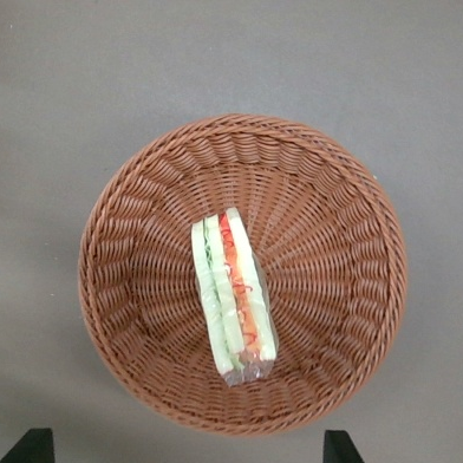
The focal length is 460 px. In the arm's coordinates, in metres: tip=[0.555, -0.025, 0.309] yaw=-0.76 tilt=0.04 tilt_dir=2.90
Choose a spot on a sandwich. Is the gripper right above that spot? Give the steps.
Sandwich: pixel (233, 301)
Spot straight below the gripper: (219, 307)
Offset right in the image ≈ 0.011 m
Offset up in the image ≈ 0.005 m
Image right, in the arm's axes = (cos(yaw), sin(yaw)) = (cos(-0.76), sin(-0.76)) = (0.725, -0.689)
Image up, in the arm's axes = (-sin(yaw), cos(yaw)) = (0.689, 0.725)
Move = offset right · image right + offset up · image up = 0.011 · (0.725, -0.689) + 0.005 · (0.689, 0.725) = (0.011, -0.004) m
New position = tip + move = (0.555, -0.025) + (0.011, -0.004) = (0.566, -0.029) m
Distance to move = √(0.011² + (-0.004)²) = 0.012 m
Lined up (within 0.02 m)? 0.012 < 0.02, so yes
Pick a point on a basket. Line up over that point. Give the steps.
Basket: pixel (122, 225)
Spot straight below the gripper: (219, 307)
Offset right in the image ≈ -0.092 m
Offset up in the image ≈ 0.062 m
Image right, in the arm's axes = (cos(yaw), sin(yaw)) = (cos(-0.76), sin(-0.76)) = (0.725, -0.689)
Image up, in the arm's axes = (-sin(yaw), cos(yaw)) = (0.689, 0.725)
Move = offset right · image right + offset up · image up = -0.092 · (0.725, -0.689) + 0.062 · (0.689, 0.725) = (-0.024, 0.108) m
New position = tip + move = (0.555, -0.025) + (-0.024, 0.108) = (0.531, 0.083) m
Distance to move = √((-0.024)² + 0.108²) = 0.111 m
Lined up to begin with (within 0.02 m)? 0.111 ≥ 0.02, so no
